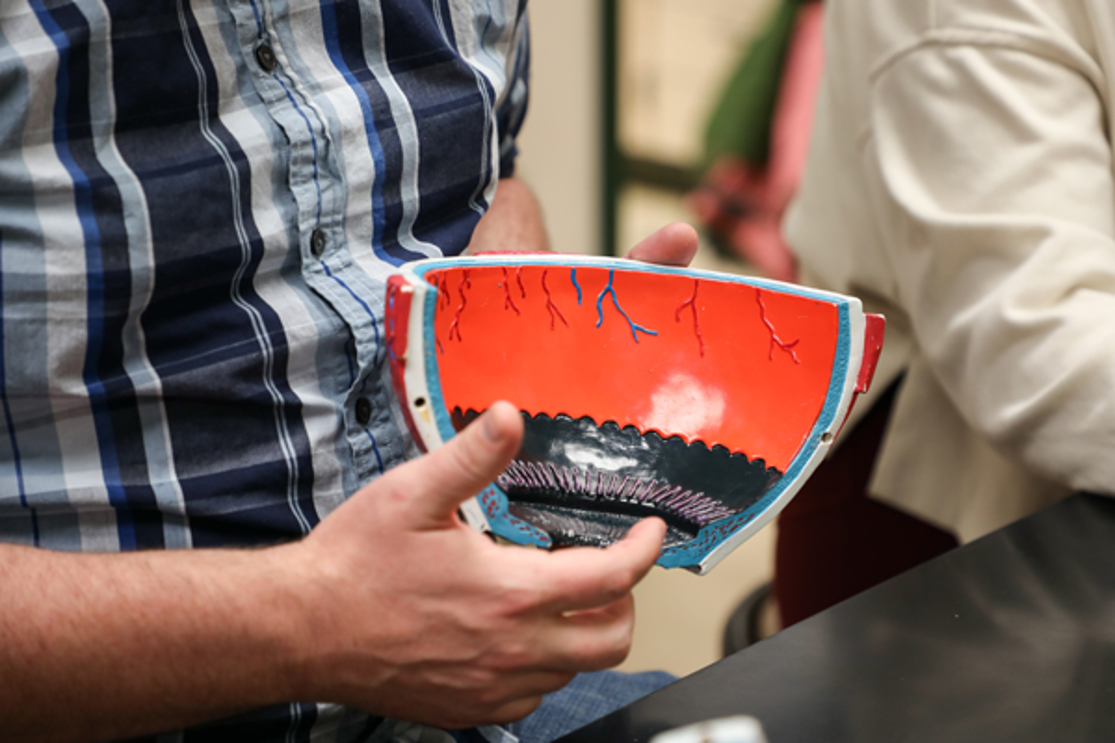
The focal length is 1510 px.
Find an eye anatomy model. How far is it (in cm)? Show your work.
Location: (630, 392)
Opposite edges: (389, 359), (842, 418)
Span in the image = √((842 - 389)² + (418 - 359)²) = 457 px
True span ≈ 18.5 cm
Distance = focal length × true span / span in the image = 1510 × 18.5 / 457 = 61.1 cm
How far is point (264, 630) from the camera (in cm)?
52.3
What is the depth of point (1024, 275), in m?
0.69
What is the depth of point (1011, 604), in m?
0.55
